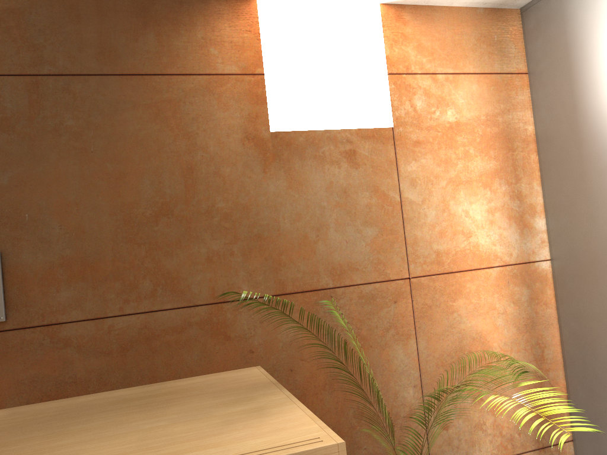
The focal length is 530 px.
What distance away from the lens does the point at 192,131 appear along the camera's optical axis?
2.21 metres

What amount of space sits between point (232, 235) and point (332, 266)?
47 centimetres

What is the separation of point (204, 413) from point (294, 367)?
0.70 m

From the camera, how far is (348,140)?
7.92ft

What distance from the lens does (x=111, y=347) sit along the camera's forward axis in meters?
2.06

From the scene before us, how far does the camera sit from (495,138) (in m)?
2.65

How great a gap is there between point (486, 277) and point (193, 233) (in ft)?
4.67

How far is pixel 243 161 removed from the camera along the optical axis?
7.44 feet

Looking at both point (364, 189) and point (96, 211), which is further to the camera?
point (364, 189)

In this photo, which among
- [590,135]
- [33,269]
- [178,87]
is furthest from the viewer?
[590,135]

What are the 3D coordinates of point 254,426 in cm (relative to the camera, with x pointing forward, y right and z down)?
(146, -14, 55)

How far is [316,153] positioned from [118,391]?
1.28m

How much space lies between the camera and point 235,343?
2.20m

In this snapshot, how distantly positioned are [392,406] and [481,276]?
29.9 inches

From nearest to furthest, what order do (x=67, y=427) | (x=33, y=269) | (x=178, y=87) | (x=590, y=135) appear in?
1. (x=67, y=427)
2. (x=33, y=269)
3. (x=178, y=87)
4. (x=590, y=135)

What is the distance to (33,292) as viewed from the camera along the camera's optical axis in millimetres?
2000

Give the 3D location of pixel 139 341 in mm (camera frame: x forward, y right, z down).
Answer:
(2096, -653, 455)

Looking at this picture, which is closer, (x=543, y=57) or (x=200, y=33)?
(x=200, y=33)

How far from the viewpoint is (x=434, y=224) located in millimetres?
2513

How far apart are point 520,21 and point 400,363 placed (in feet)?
6.10

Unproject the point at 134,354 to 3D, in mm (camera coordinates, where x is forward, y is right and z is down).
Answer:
(2088, -670, 505)

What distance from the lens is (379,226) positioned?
7.97ft

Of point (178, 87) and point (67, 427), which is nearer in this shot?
point (67, 427)
